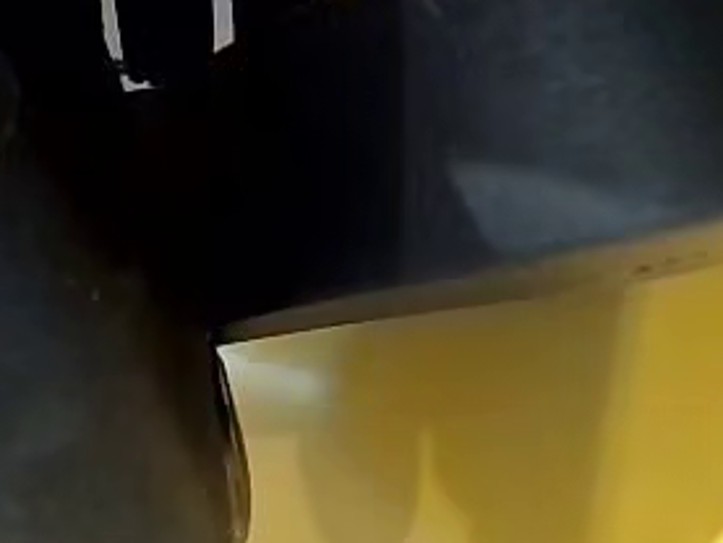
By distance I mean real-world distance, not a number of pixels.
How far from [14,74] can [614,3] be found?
45 millimetres

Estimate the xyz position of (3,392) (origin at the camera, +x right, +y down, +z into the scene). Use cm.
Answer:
(-3.1, 1.1, 6.5)

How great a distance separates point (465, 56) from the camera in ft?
0.221

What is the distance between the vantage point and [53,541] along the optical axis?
0.259 ft

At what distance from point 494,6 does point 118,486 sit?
5.6 cm

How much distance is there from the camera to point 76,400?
2.71 inches

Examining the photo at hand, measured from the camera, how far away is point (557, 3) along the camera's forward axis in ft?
0.208

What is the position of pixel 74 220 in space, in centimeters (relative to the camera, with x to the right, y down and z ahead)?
(-2.3, -0.4, 6.0)

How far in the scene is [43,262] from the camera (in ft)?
0.196

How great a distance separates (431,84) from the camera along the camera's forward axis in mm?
69

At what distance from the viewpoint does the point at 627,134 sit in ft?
0.219

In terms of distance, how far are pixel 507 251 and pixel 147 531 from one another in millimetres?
47

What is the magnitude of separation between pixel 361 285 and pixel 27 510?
40mm

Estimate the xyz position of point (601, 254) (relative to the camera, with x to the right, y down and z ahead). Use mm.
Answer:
(20, -2, 72)

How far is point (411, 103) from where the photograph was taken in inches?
2.78

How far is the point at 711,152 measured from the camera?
0.066 metres

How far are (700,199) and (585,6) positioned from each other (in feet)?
0.058
